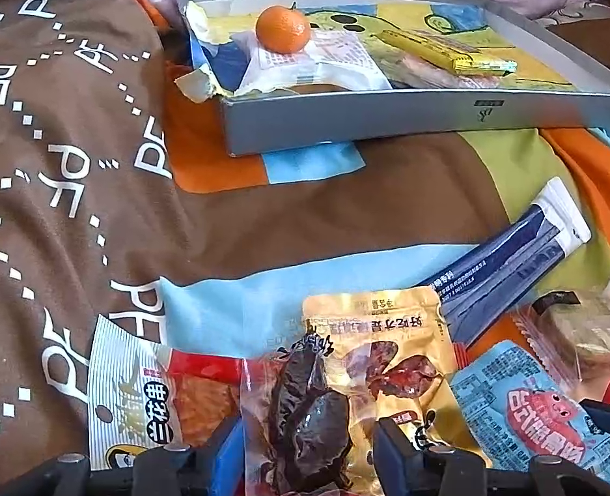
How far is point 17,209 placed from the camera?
168 millimetres

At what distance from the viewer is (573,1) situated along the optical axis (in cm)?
49.6

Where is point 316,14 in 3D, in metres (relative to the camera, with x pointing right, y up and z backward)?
(0.011, 0.233, -0.444)

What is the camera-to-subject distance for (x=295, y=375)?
14.5 centimetres

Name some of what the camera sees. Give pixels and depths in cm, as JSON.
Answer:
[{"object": "yellow bar", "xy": [448, 53], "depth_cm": 30.4}, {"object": "mandarin", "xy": [282, 30], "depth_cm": 28.4}, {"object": "white wrapped cake", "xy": [331, 66], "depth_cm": 27.5}, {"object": "bedspread", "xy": [370, 203], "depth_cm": 26.9}]

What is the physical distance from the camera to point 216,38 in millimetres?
380

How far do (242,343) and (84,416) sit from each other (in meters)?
0.07

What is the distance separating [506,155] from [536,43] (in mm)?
240

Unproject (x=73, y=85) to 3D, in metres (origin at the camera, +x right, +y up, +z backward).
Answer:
(-0.117, 0.086, -0.219)

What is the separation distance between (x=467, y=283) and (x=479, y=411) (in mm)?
66

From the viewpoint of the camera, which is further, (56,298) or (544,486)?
(56,298)

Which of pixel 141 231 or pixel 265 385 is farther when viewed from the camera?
pixel 141 231

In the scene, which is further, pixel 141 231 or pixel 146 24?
pixel 146 24

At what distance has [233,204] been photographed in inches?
10.56

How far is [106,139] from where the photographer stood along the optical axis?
0.23 m

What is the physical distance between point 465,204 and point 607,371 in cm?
12.1

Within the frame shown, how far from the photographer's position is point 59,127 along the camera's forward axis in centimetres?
20.1

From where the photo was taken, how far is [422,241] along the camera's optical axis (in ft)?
0.81
